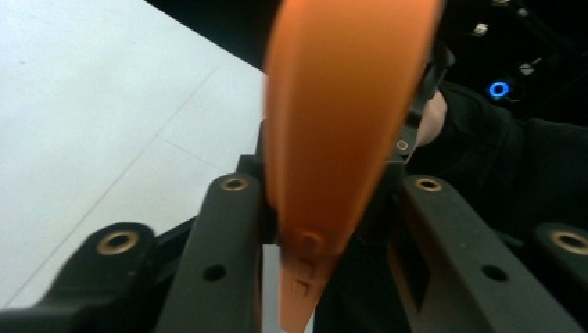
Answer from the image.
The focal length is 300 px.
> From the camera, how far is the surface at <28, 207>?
The surface at <28, 207> appears at a camera distance of 20 cm.
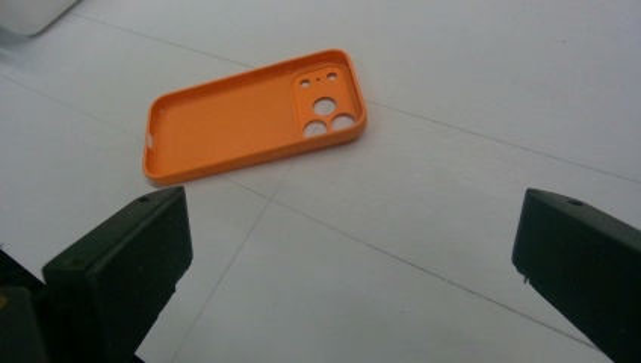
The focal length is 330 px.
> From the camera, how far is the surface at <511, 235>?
The surface at <511, 235> appears at a camera distance of 17 cm.
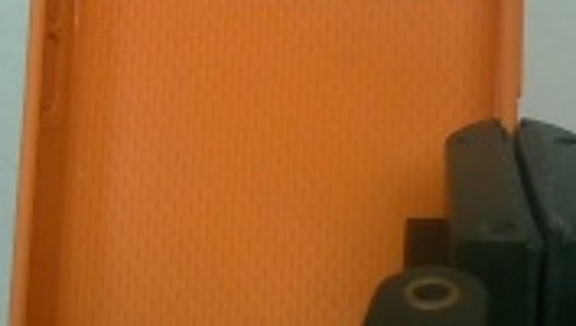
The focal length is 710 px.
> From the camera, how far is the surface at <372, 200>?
The surface at <372, 200> appears at a camera distance of 12 cm.
